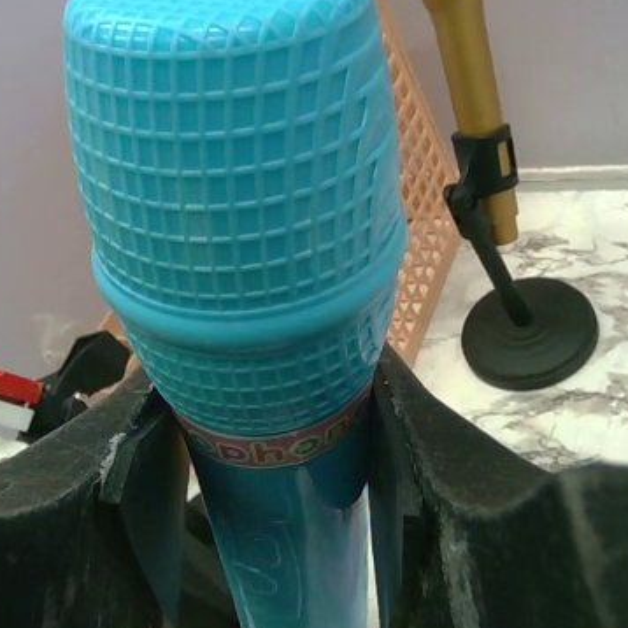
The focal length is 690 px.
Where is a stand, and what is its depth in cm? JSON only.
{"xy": [530, 332], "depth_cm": 56.2}
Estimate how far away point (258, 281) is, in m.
0.082
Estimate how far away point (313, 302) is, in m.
0.086
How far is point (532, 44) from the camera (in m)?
0.634
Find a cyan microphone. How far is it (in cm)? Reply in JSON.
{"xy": [230, 90], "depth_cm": 7.0}
